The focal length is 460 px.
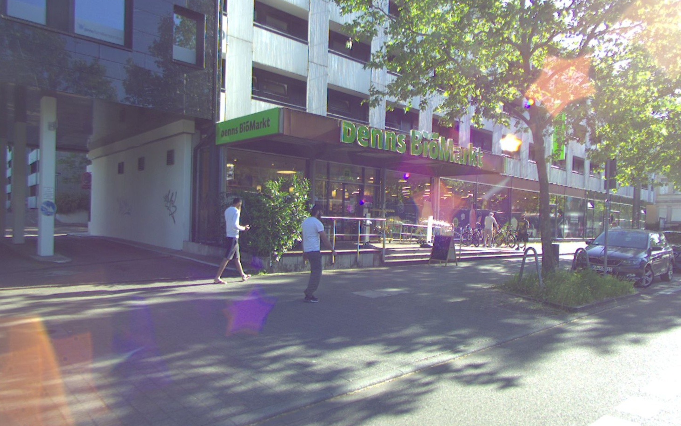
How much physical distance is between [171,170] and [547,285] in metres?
12.0

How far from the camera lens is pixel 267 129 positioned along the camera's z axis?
486 inches

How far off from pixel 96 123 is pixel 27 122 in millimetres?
6463

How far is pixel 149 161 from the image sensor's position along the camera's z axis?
55.6 feet

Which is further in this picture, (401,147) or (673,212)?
(673,212)

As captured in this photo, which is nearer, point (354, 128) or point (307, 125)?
point (307, 125)

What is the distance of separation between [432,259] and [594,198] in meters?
29.3

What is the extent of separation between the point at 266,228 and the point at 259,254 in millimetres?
761

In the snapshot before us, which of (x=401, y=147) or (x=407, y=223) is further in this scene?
(x=407, y=223)

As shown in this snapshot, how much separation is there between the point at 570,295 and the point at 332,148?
33.2 feet

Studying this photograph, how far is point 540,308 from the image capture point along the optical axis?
8.34 m

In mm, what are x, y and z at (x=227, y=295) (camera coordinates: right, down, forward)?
(-1996, 1400, 8010)

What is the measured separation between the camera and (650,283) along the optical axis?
41.3 feet

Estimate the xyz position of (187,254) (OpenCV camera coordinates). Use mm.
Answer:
(-4547, 1185, 13410)

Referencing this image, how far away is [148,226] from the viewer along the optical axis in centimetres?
1687

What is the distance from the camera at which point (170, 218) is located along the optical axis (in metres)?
15.5

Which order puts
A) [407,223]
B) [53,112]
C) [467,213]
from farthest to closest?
[467,213]
[407,223]
[53,112]

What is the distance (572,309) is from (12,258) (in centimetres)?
1334

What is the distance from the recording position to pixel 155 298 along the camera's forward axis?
24.5 ft

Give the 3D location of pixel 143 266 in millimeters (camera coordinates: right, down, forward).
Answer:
(-4953, 1276, 11283)

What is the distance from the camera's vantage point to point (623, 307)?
898cm

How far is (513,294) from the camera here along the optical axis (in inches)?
377

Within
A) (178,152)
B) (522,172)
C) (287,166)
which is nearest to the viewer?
(178,152)
